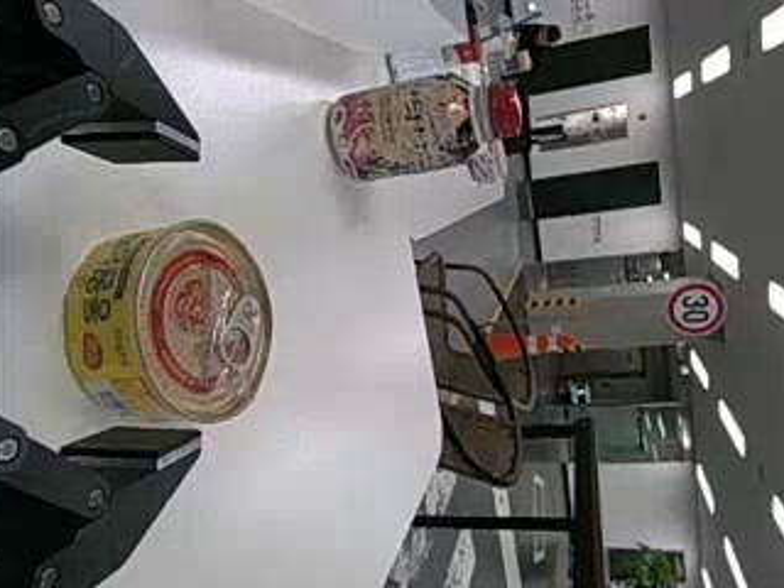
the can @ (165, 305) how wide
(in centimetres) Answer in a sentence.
A grasp on the can @ (165, 305) requires a jaw opening of about 7.9 centimetres.
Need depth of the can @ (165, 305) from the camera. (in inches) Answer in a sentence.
From the viewpoint of this photo, the can @ (165, 305) is 7.2 inches away.
